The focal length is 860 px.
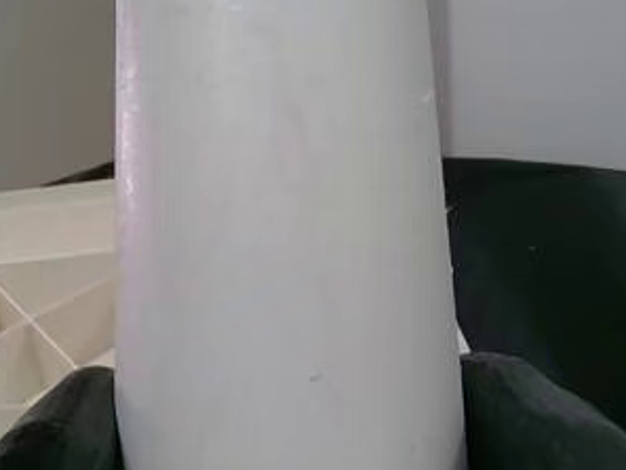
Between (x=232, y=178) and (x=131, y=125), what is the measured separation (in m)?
0.015

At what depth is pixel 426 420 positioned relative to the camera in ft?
0.255

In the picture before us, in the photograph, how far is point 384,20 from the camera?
0.089 metres

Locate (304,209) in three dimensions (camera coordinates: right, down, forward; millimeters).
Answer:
(-1, -2, 80)

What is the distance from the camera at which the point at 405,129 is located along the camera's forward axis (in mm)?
87

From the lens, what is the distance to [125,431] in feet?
0.256

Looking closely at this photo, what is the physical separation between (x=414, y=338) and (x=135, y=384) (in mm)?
26

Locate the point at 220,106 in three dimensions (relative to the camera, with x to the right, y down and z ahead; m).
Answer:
(-0.009, -0.012, 0.083)

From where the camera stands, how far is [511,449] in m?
0.073

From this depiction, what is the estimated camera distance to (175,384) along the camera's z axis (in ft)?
0.249

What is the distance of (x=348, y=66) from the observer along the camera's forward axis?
0.085 m

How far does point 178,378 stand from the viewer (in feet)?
0.249

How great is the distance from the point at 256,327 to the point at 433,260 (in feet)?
0.066

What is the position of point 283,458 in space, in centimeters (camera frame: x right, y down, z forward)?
(-0.3, 1.9, 7.2)

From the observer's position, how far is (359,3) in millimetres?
88

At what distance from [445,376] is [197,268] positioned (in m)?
0.025
